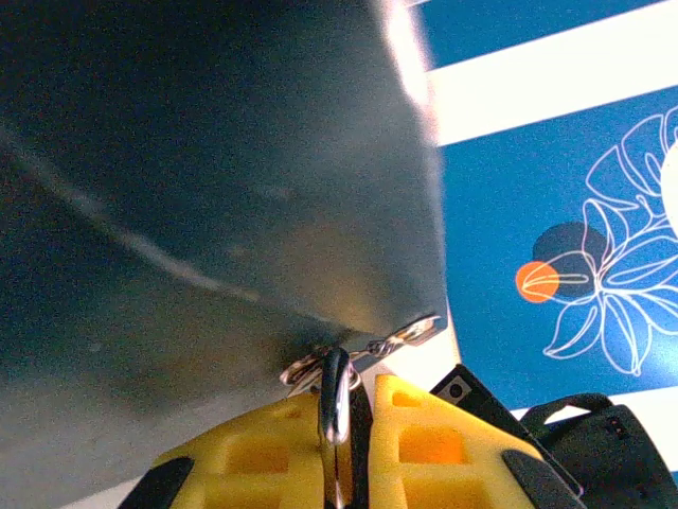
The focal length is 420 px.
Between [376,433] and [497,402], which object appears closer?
[376,433]

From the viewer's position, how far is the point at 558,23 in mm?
595

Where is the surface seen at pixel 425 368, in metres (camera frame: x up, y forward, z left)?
(-0.182, 0.663, -0.136)

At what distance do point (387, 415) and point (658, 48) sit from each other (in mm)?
738

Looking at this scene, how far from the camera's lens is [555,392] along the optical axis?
637mm

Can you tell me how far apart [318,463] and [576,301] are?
668 millimetres

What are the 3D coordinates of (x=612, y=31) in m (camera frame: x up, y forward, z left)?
(0.316, 0.585, -0.388)

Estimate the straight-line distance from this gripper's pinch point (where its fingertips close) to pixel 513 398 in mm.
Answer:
644

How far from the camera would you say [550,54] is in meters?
0.601

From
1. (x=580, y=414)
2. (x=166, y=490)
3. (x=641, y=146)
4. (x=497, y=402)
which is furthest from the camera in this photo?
(x=641, y=146)

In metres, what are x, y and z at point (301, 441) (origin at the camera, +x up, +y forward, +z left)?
(-0.031, 0.068, 0.006)

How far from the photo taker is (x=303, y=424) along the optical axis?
0.073 metres

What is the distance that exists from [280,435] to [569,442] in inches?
8.17

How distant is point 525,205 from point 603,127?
0.152m

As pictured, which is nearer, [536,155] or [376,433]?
[376,433]

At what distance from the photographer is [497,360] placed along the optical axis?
2.117 feet

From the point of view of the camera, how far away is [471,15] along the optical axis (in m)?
0.612

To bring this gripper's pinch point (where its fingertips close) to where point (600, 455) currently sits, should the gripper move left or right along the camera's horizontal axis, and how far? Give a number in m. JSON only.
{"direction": "right", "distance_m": 0.130}

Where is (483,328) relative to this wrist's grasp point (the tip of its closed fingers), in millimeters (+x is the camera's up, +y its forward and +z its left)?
(-80, 552, -222)

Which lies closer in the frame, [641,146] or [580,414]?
[580,414]

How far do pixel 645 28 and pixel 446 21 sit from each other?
0.273 m

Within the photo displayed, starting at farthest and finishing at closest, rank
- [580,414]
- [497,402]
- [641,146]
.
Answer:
1. [641,146]
2. [580,414]
3. [497,402]

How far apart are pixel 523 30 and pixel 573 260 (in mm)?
346

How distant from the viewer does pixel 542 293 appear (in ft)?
2.063

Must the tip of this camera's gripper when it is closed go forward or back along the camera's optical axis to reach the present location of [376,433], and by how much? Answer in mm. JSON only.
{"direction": "back", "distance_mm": 24}

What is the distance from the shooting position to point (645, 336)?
2.006 feet

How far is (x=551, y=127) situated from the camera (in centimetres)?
60.9
